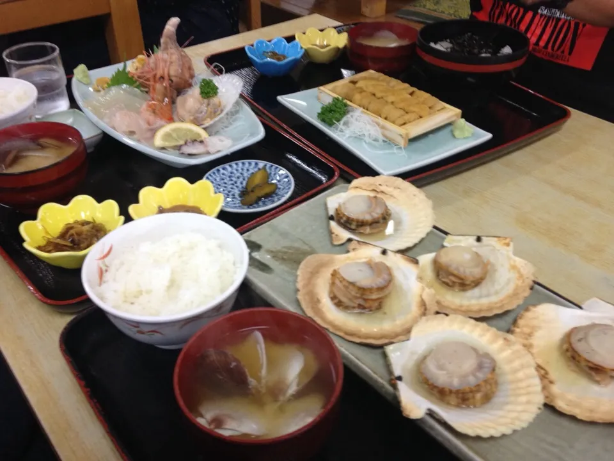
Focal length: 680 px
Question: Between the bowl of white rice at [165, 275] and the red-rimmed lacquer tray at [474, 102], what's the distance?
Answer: It comes to 44.1 cm.

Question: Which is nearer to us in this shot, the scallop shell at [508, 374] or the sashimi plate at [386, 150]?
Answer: The scallop shell sits closer.

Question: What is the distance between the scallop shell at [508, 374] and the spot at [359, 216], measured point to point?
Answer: Close to 17.6 cm.

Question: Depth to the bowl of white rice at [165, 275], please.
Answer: The bowl of white rice at [165, 275] sits about 49.2 cm away.

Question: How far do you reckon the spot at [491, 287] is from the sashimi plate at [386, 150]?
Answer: Best guess: 21.2 cm.

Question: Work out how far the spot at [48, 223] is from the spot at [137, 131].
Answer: Approximately 16.4 cm.

